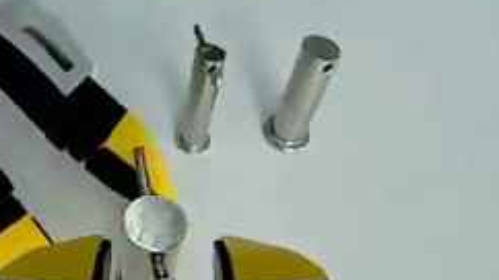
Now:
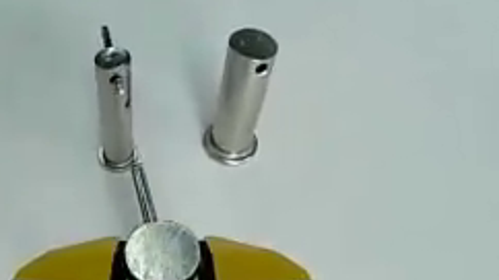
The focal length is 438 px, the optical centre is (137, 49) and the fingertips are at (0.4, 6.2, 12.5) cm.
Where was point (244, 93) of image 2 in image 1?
[308, 89]
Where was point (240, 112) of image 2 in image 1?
[302, 105]
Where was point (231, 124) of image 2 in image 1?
[293, 115]
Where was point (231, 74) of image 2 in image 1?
[299, 72]
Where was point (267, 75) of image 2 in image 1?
[330, 74]
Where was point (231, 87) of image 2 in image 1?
[298, 83]
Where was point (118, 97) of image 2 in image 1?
[211, 86]
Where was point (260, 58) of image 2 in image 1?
[327, 60]
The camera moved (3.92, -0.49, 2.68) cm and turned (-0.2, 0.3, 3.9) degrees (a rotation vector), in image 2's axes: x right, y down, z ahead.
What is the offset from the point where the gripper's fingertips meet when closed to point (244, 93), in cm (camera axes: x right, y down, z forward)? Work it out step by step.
Same point in image 1: (308, 89)
Lens distortion: too large to triangulate
Depth by eye ≈ 17.3 cm
Right of the camera = (x - centre x) · depth / focal length = (244 - 137) · 17.3 / 438 = 4.2 cm
Down from the camera = (y - centre y) · depth / focal length = (93 - 49) · 17.3 / 438 = 1.7 cm
From the fingertips = (right, down, depth) - fingertips = (4.2, 1.7, 17.3) - (0.4, 6.2, 12.5) = (3.8, -4.5, 4.8) cm
Between the fingers? no
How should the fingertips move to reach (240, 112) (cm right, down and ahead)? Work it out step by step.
Same point in image 1: (302, 105)
Lens distortion: too large to triangulate
Depth by eye ≈ 18.1 cm
Right of the camera = (x - centre x) · depth / focal length = (240 - 137) · 18.1 / 438 = 4.3 cm
Down from the camera = (y - centre y) · depth / focal length = (112 - 49) · 18.1 / 438 = 2.6 cm
From the fingertips = (right, down, depth) - fingertips = (4.3, 2.6, 18.1) - (0.4, 6.2, 12.5) = (3.9, -3.6, 5.6) cm
Between the fingers? no
